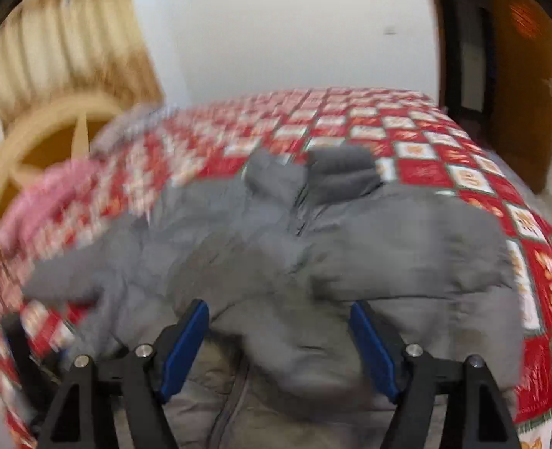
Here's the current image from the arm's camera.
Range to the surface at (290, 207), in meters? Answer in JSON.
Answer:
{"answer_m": 0.300}
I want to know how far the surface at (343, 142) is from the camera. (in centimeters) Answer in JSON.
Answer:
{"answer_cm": 45.2}
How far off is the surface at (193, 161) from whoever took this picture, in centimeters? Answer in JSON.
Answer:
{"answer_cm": 52.8}
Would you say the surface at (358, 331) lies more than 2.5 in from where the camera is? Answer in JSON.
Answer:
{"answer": true}
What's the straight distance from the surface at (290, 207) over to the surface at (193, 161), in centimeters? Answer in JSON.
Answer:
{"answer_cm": 34.1}
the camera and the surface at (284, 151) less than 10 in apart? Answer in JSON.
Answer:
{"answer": false}
